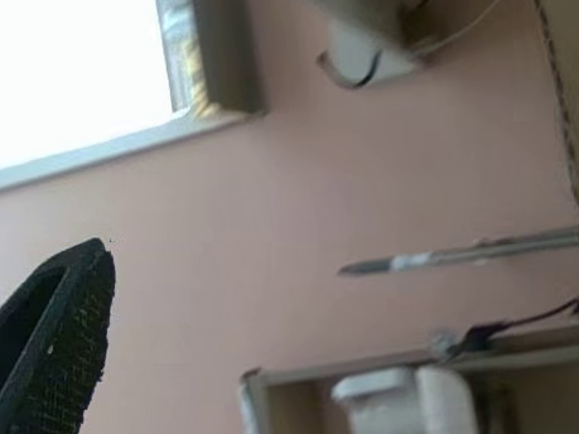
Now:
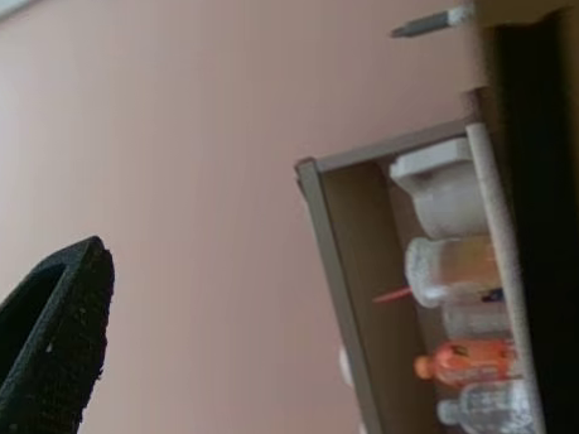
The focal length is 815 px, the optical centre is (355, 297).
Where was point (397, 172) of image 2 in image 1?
[339, 392]
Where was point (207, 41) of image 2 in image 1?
[161, 253]
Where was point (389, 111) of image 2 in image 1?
[324, 334]
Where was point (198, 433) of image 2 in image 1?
out of view
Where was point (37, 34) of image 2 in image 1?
out of view
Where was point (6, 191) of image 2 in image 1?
out of view
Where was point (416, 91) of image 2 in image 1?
[351, 319]
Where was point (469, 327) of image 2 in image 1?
out of view
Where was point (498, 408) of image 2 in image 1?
out of view
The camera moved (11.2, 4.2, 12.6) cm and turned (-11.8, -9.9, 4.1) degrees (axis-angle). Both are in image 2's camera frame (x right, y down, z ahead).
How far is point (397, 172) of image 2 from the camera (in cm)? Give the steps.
Match in image 1: (339, 392)
Lens distortion: small
With the camera's turn undone = (339, 392) rotated by (11.8, 9.9, -4.1) degrees = (482, 219)
Disparity in x = 482 - 397 = 85 px
Pixels from centre = 482 - 355 = 127 px
Depth = (focal length · move right - pixels from centre · move ahead) / disparity = (815 · 11.2 - 127 · 12.6) / 85 = (9128 - 1600.2) / 85 = 7527.8 / 85 = 88.6 cm
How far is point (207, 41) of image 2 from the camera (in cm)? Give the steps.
Match in image 1: (161, 253)
Lens distortion: small
With the camera's turn undone = (161, 253) rotated by (11.8, 9.9, -4.1) degrees = (293, 93)
Disparity in x = 293 - 207 = 86 px
Pixels from centre = 293 - 355 = -62 px
Depth = (focal length · move right - pixels from centre · move ahead) / disparity = (815 · 11.2 - (-62) · 12.6) / 86 = (9128 - (-781.2)) / 86 = 9909.2 / 86 = 115.2 cm
